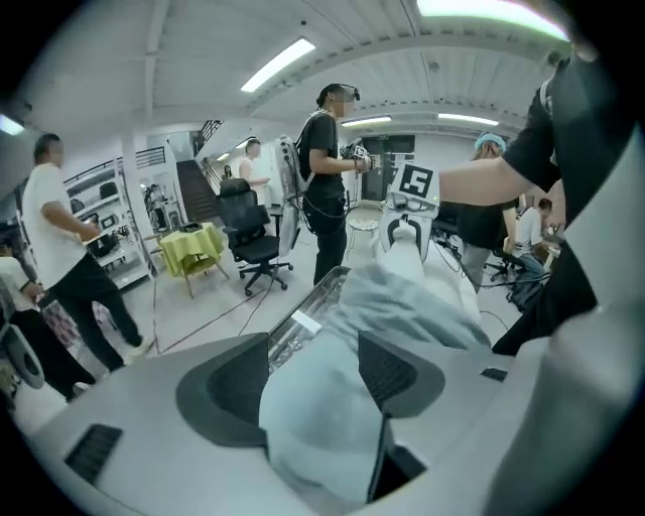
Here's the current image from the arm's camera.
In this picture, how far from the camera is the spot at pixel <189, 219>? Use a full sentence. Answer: Looking through the camera, the spot at pixel <189, 219> is about 12.6 ft away.
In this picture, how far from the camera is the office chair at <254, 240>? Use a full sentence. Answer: Looking through the camera, the office chair at <254, 240> is about 5.6 ft away.
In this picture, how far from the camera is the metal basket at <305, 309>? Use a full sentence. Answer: Looking through the camera, the metal basket at <305, 309> is about 1.7 ft away.
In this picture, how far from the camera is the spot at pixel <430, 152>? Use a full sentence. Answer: Looking through the camera, the spot at pixel <430, 152> is about 11.6 ft away.
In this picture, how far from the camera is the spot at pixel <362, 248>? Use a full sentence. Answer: Looking through the camera, the spot at pixel <362, 248> is about 8.1 ft away.
